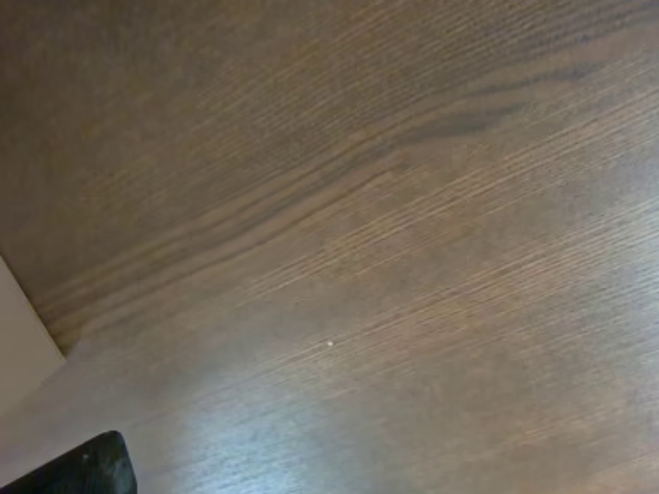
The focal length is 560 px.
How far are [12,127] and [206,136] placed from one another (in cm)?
11.0

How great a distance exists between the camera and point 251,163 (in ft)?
0.978

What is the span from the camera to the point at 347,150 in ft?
0.927

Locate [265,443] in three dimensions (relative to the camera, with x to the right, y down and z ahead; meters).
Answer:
(-0.040, 0.128, 0.367)

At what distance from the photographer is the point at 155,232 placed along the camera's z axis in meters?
0.327

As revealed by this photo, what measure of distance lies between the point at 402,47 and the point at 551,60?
69mm

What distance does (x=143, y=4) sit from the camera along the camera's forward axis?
0.281 meters

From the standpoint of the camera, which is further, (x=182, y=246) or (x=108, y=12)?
(x=182, y=246)

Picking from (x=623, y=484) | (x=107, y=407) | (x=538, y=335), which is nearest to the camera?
(x=538, y=335)

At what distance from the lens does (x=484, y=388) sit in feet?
1.028

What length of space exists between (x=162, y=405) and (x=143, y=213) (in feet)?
0.430

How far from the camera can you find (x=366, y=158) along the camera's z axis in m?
0.282

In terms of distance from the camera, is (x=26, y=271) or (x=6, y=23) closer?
(x=6, y=23)

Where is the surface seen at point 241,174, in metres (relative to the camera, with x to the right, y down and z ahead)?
(-0.045, -0.038, 0.302)

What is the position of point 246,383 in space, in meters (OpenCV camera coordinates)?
(-0.050, 0.084, 0.353)

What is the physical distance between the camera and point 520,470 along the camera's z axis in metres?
0.329

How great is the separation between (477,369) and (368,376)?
65mm

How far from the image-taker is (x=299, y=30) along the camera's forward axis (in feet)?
0.877

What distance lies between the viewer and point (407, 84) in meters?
0.264

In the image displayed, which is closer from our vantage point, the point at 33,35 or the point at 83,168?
the point at 33,35

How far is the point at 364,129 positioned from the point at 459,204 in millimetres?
60

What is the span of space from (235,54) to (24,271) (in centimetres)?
19.2

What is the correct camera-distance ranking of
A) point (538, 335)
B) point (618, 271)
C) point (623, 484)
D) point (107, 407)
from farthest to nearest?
1. point (107, 407)
2. point (623, 484)
3. point (538, 335)
4. point (618, 271)
